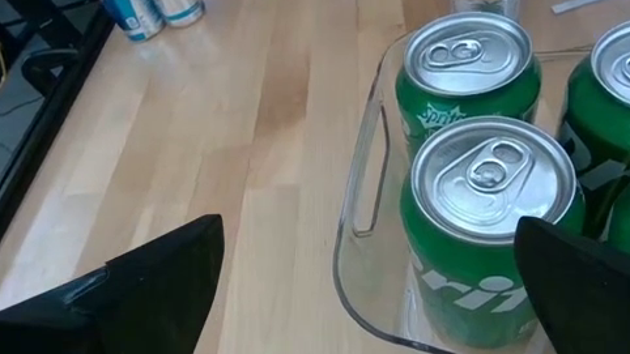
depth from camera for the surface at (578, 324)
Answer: 82 mm.
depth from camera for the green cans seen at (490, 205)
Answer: 142 mm.
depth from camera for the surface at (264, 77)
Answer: 416 mm.
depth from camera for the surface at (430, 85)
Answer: 184 mm.
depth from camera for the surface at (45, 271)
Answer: 353 mm.
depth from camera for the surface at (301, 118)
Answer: 369 mm.
